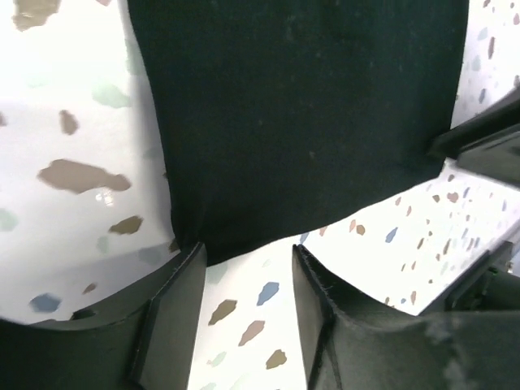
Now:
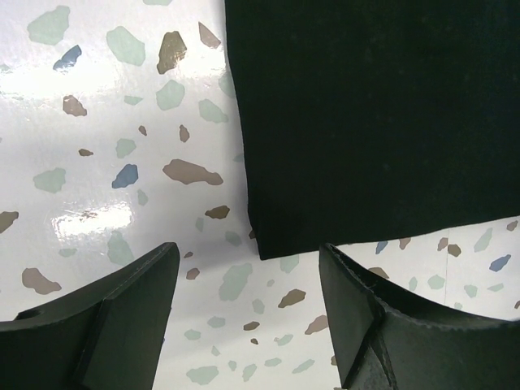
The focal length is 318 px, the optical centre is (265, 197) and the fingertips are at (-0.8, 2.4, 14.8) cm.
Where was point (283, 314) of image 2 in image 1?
[214, 332]
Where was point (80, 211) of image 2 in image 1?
out of view
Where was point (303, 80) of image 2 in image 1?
[224, 56]
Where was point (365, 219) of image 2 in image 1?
[293, 211]
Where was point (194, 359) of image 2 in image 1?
out of view
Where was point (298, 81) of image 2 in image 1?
[219, 58]
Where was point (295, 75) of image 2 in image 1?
[215, 50]
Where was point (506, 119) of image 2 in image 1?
[397, 105]
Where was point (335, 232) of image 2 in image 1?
[269, 229]
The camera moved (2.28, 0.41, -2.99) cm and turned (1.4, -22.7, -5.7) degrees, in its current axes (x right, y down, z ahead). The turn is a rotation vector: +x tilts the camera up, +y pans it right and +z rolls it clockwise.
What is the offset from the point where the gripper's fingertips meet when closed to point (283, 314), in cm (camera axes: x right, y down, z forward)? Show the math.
Same point in image 1: (214, 332)
Lens distortion: small
Corrected for the turn = (214, 332) rotated by (-1.4, 22.7, 5.7) degrees = (328, 343)
Parallax in x = 328 - 283 = 45 px
Pixels from centre = 328 - 265 = 63 px
Depth = (focal length · move right - pixels from centre · move ahead) / parallax = (318 · 2.28 - 63 · (-2.99)) / 45 = (725.04 - (-188.37)) / 45 = 913.41 / 45 = 20.3 cm
Right of the camera = (x - centre x) · depth / focal length = (283 - 265) · 20.3 / 318 = 1.1 cm
Down from the camera = (y - centre y) · depth / focal length = (314 - 197) · 20.3 / 318 = 7.5 cm
Offset = (right, down, depth) - fingertips = (1.1, 7.5, 20.3) - (-0.8, 2.4, 14.8) = (1.9, 5.1, 5.5) cm
If I closed now, would that point be between the fingertips? no
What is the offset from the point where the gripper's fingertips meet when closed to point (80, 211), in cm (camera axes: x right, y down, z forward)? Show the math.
Same point in image 1: out of view, so can't triangulate
Estimated depth ≈ 16.0 cm
Right of the camera = (x - centre x) · depth / focal length = (80 - 265) · 16.0 / 318 = -9.3 cm
Down from the camera = (y - centre y) · depth / focal length = (211 - 197) · 16.0 / 318 = 0.7 cm
Offset = (right, down, depth) - fingertips = (-9.3, 0.7, 16.0) - (-0.8, 2.4, 14.8) = (-8.5, -1.7, 1.2) cm
If I closed now, would that point be between the fingertips? no
